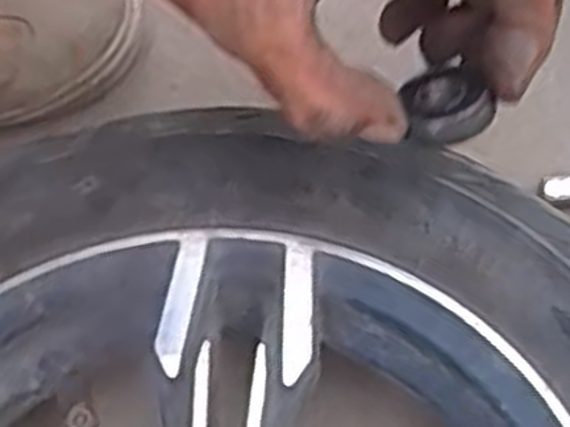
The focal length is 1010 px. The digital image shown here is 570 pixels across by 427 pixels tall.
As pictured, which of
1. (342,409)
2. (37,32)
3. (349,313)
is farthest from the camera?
(37,32)

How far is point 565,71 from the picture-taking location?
454mm

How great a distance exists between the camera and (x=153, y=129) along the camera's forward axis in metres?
0.369

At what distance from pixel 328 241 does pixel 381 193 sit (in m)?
0.025

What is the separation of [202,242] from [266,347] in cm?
4.4

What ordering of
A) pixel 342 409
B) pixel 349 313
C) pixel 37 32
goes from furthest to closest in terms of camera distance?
1. pixel 37 32
2. pixel 342 409
3. pixel 349 313

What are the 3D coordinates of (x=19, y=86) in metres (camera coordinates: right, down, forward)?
(-0.113, -0.055, 0.451)

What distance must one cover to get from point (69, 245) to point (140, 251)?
0.024 meters

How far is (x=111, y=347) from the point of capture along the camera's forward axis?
37.2 centimetres

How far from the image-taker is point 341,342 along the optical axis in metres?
0.366

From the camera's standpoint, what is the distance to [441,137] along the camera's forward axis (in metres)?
0.300

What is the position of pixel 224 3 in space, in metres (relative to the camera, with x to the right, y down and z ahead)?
(-0.016, -0.058, 0.283)

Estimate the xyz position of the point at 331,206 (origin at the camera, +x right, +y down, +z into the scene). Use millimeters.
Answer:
(16, -2, 351)

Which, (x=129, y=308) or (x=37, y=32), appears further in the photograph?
(x=37, y=32)

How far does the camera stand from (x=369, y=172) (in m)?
0.352

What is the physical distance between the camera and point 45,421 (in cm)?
38.2

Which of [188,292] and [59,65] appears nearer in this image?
[188,292]

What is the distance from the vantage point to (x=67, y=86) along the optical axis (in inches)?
18.01

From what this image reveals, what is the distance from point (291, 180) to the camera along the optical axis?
35.6 cm

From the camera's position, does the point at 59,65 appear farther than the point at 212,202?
Yes

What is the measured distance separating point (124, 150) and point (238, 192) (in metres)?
0.044

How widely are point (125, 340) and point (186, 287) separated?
0.102 feet

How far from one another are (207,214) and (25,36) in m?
0.148
